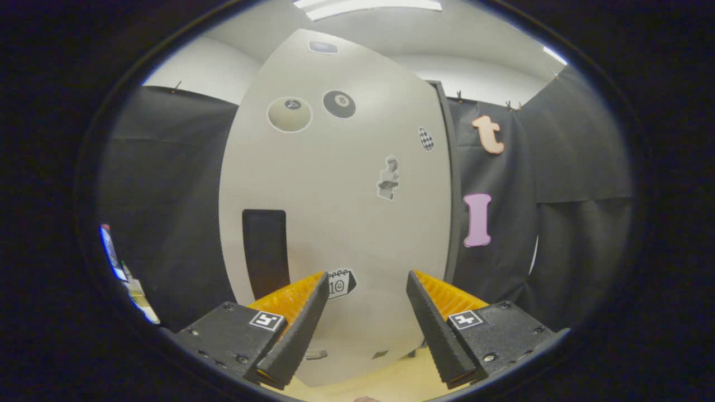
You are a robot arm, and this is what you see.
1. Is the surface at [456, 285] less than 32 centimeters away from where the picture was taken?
no
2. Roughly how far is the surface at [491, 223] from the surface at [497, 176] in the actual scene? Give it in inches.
Somewhere around 10.8 inches.
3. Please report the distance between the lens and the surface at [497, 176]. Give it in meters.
0.702 meters or so.
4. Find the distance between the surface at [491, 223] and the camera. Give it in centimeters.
71.1 centimeters or so.
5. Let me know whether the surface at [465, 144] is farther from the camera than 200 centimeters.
no
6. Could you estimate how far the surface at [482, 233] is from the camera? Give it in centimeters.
72.1 centimeters from the camera.
